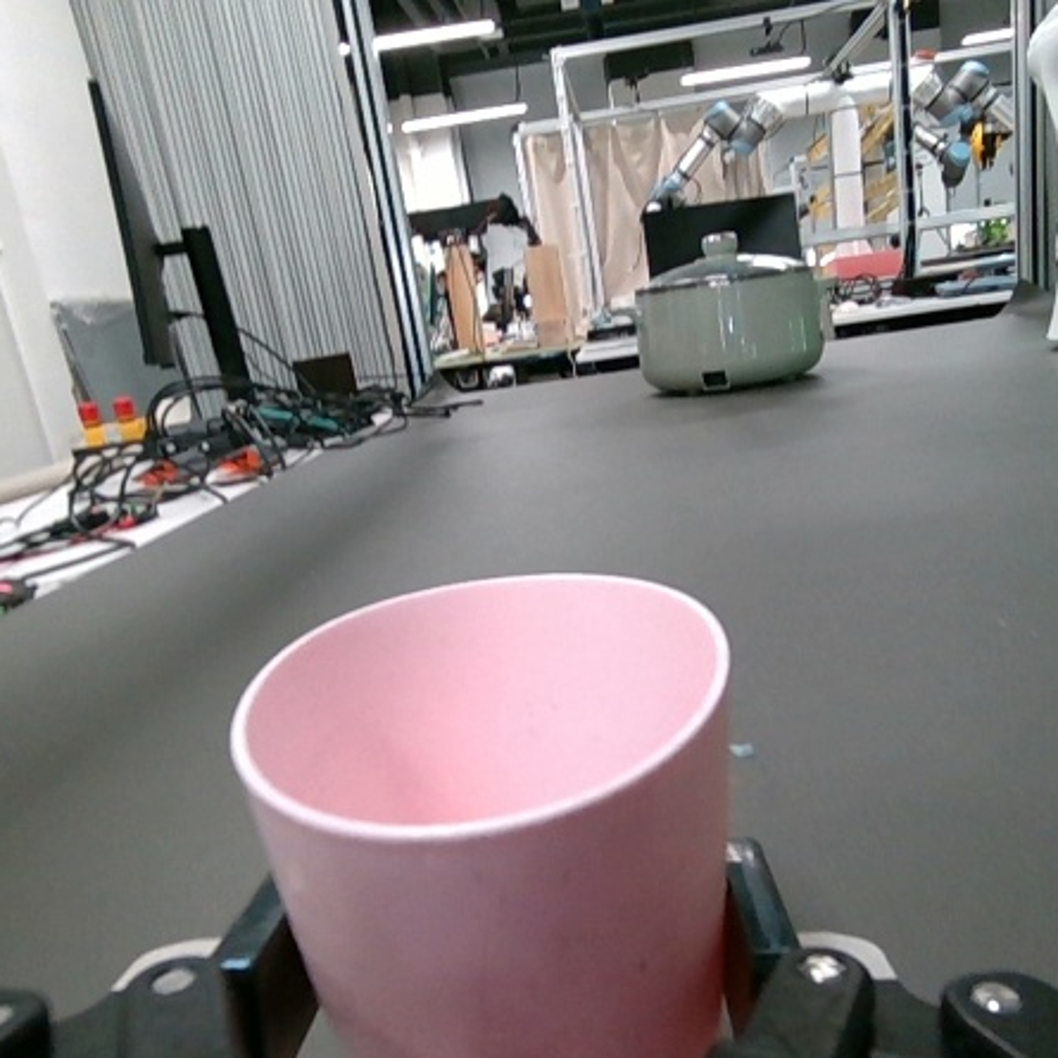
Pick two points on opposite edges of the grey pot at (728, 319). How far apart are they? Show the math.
Real size ≈ 23.5 cm
Opposite edges: (637, 320), (820, 302)
Size in the image = √((820 - 637)² + (320 - 302)²) = 184 px
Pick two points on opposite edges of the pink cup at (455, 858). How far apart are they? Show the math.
Real size ≈ 5.5 cm
Opposite edges: (269, 858), (721, 858)
Size in the image = 721 - 269 = 452 px
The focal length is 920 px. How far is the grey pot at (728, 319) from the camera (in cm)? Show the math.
Depth = focal length · real size / size in the image = 920 · 23.5 / 184 = 117.5 cm
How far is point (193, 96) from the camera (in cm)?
269.3
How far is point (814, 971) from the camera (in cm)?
11.5
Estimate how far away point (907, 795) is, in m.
0.239
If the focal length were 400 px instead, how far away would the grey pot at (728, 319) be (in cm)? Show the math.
Depth = focal length · real size / size in the image = 400 · 23.5 / 184 = 51.1 cm
